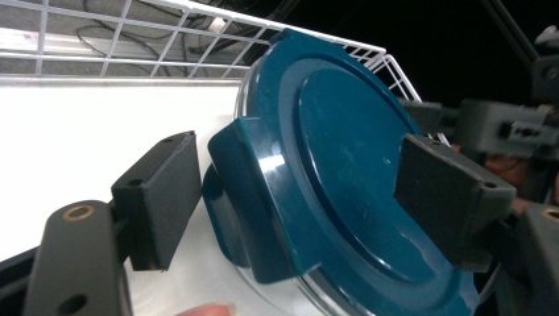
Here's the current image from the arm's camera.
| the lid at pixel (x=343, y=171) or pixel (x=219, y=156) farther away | The lid at pixel (x=343, y=171) |
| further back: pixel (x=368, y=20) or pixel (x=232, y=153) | Pixel (x=368, y=20) |
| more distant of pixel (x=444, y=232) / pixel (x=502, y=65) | Pixel (x=502, y=65) |
